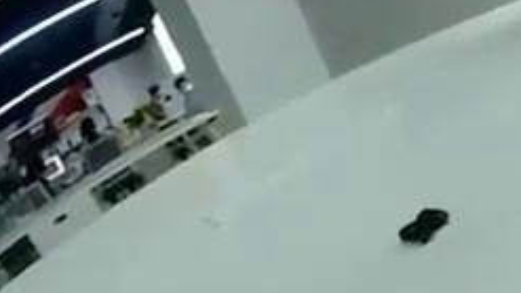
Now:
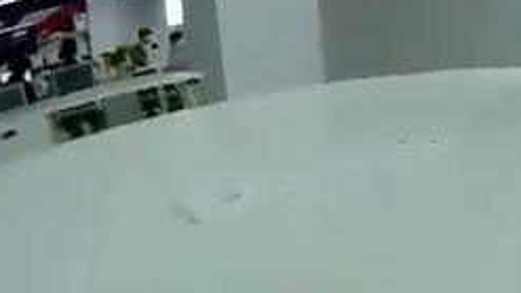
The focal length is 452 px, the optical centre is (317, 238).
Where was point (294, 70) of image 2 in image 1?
[300, 76]
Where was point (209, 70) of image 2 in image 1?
[223, 104]
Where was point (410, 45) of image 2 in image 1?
[397, 19]
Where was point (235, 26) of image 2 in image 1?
[231, 57]
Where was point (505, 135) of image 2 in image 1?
[447, 85]
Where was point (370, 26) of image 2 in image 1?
[355, 14]
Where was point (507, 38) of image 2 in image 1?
out of view
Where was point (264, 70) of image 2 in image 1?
[273, 87]
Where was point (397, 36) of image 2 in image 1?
[383, 15]
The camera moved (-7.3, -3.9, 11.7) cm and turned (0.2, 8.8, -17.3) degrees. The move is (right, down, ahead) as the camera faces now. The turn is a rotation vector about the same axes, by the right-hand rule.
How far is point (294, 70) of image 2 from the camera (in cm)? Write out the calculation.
Match in image 1: (300, 76)
Lens distortion: too large to triangulate
Depth ≈ 252.4 cm
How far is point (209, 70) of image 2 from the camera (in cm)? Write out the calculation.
Match in image 1: (223, 104)
Lens distortion: too large to triangulate
Depth ≈ 239.4 cm
